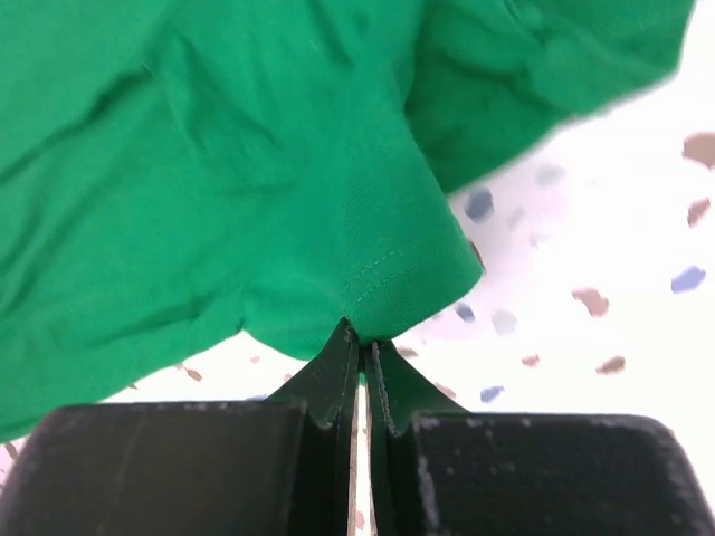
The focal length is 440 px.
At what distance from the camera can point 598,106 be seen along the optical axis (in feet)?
0.589

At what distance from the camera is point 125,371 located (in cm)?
30.5

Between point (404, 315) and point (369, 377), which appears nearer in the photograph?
point (369, 377)

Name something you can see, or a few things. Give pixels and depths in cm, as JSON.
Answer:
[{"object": "hem", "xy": [380, 302], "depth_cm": 13.3}]

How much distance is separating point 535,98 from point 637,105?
4.4 centimetres

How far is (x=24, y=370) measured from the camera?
32.5cm

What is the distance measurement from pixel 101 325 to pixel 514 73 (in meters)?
0.295

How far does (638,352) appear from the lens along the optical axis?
0.214 meters

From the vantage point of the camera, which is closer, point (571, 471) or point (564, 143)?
point (571, 471)

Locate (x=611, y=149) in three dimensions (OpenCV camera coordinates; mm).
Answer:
(108, -56, 193)

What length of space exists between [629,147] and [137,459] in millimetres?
218

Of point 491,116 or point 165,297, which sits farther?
point 165,297

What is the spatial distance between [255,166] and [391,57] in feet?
0.297

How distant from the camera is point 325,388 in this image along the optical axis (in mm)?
86

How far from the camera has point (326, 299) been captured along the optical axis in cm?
22.8

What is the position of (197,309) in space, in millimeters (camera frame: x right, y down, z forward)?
(-106, 22, 274)

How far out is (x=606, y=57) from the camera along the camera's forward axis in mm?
169

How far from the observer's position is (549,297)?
218mm
